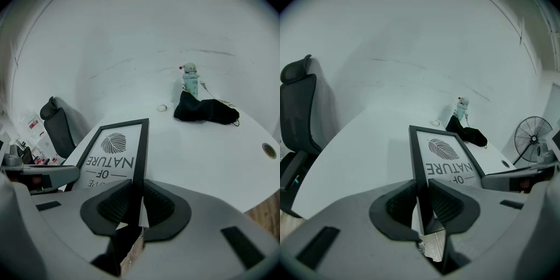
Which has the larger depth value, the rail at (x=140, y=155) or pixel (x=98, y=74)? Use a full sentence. As for the rail at (x=140, y=155) and pixel (x=98, y=74), the farther away is pixel (x=98, y=74).
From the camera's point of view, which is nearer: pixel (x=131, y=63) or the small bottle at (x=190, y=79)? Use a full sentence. Comparing how far pixel (x=131, y=63) and the small bottle at (x=190, y=79) are from the camera, the nearer is the small bottle at (x=190, y=79).
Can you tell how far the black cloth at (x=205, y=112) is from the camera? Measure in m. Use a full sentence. The scene depth at the black cloth at (x=205, y=112) is 0.25 metres.
